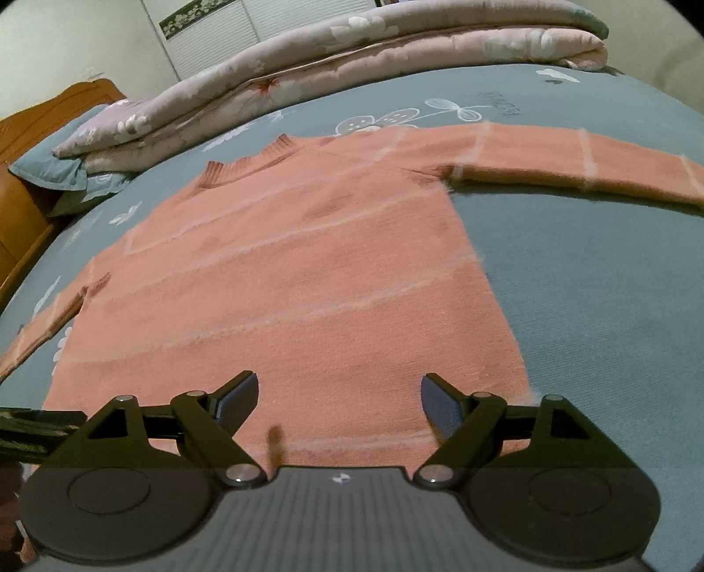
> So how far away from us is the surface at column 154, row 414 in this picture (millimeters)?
Somewhere near 75 millimeters.
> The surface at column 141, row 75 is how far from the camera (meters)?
The surface at column 141, row 75 sits about 1.499 meters away.
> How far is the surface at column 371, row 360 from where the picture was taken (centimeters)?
Roughly 16.8 centimeters.
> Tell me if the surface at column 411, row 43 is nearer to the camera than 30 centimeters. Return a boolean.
false
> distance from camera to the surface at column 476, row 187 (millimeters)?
It's roughly 242 millimeters from the lens.
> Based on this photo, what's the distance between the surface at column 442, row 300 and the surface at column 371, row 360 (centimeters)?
I get 5.2 centimeters.
